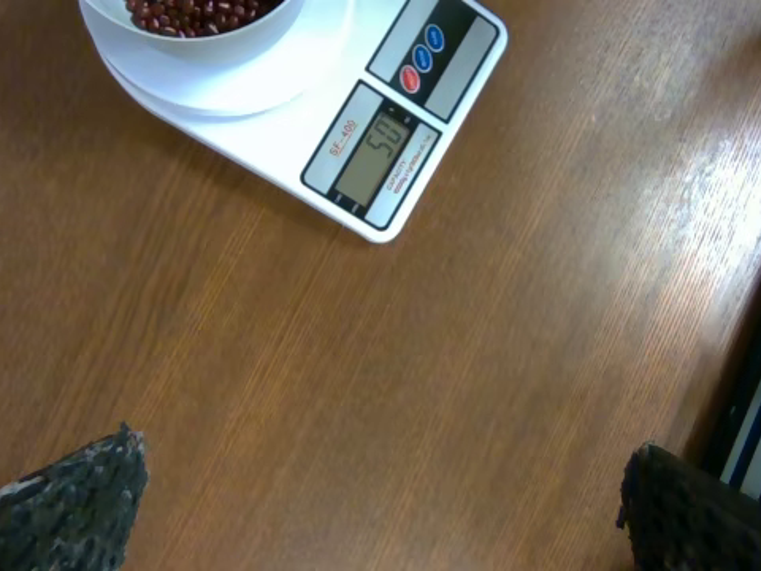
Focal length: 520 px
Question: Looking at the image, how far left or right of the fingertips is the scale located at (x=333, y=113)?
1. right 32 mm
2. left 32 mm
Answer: 2

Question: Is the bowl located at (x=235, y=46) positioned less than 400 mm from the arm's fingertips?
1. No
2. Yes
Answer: 2

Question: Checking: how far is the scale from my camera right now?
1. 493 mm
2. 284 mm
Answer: 2

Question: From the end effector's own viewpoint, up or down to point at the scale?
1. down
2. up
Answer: 2

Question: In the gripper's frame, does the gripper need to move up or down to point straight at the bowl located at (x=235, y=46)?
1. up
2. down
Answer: 1

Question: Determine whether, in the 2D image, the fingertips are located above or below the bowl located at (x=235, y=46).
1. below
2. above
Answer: 1

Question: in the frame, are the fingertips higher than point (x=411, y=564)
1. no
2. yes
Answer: 2

